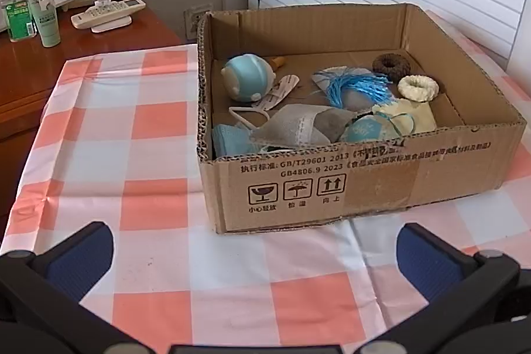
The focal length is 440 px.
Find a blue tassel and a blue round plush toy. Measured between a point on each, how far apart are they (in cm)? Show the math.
Blue tassel: pixel (356, 85), depth ≈ 41.0 cm
Blue round plush toy: pixel (249, 75), depth ≈ 40.6 cm
Difference in the image plane ≈ 10.3 cm
Depth difference = 41.0 - 40.6 = 0.4 cm
Straight-line distance = √(difference in the image plane² + depth difference²) = √(10.3² + 0.4²) = 10.3 cm
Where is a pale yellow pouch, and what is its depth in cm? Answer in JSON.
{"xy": [411, 117], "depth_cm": 38.0}
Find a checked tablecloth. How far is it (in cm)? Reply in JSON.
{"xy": [155, 139], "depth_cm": 41.3}
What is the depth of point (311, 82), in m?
0.46
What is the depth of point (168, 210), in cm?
34.5
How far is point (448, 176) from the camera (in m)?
0.32
